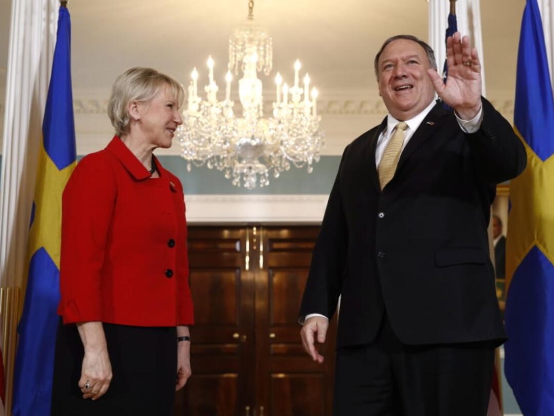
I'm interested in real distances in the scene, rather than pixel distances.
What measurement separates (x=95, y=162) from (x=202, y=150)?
3.02m

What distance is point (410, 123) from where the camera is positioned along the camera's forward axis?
1883mm

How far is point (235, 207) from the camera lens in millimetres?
6377

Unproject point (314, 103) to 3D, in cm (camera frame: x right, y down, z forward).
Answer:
(25, -71, 471)

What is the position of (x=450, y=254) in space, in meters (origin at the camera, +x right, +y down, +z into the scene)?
(0.42, 0.11, 1.67)

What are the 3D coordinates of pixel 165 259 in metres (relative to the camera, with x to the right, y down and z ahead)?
(-0.30, 0.14, 1.88)

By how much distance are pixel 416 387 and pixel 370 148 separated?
2.17 feet

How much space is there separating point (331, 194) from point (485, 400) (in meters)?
0.74

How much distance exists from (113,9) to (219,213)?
2.23 metres

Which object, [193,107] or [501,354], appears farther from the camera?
[501,354]

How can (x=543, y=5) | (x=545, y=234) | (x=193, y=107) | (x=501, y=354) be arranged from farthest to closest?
(x=501, y=354) → (x=193, y=107) → (x=543, y=5) → (x=545, y=234)

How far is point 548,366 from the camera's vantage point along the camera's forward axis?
89.5 inches

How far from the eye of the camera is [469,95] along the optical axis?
156 cm

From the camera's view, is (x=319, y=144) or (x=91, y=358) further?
(x=319, y=144)

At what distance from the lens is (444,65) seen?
2554 millimetres

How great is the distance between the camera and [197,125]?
4685 mm

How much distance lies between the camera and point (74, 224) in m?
1.77

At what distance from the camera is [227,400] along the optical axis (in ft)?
20.9

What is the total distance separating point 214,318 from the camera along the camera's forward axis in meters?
6.49

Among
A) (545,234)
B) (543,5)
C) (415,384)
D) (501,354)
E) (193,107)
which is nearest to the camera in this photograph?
(415,384)

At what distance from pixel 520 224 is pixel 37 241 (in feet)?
5.73

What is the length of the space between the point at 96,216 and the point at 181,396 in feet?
16.1

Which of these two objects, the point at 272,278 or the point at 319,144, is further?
the point at 272,278
